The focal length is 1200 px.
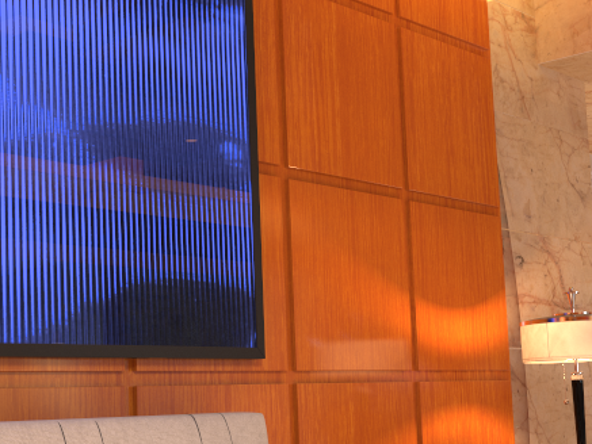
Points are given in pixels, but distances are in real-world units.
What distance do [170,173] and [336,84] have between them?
44.2 inches

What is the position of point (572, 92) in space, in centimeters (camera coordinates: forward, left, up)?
(671, -155, 73)

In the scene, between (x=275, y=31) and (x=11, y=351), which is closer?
(x=11, y=351)

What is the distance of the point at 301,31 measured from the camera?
490 cm

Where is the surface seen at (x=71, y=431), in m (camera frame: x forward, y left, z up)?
(3.47, 0.65, -0.60)

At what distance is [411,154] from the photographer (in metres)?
5.36

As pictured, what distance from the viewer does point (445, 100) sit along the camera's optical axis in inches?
222

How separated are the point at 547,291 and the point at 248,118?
7.82 feet

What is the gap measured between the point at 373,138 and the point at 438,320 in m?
0.88

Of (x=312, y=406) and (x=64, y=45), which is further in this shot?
(x=312, y=406)

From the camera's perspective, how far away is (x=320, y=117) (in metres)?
4.92

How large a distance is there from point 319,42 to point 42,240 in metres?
1.72

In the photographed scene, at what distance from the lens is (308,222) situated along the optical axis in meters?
4.77

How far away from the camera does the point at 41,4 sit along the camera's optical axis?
3.86m

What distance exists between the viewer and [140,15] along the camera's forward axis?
164 inches

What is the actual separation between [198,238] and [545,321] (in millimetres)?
1577

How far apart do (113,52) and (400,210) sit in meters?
1.68

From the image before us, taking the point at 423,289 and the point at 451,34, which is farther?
the point at 451,34

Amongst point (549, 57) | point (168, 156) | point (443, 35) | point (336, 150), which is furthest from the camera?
point (549, 57)

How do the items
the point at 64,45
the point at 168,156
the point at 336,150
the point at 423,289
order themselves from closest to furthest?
1. the point at 64,45
2. the point at 168,156
3. the point at 336,150
4. the point at 423,289

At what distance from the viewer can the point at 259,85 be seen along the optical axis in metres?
4.66

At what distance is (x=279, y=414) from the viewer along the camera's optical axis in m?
4.50

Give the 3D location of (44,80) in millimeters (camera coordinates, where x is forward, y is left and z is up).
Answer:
(3824, 791, 445)
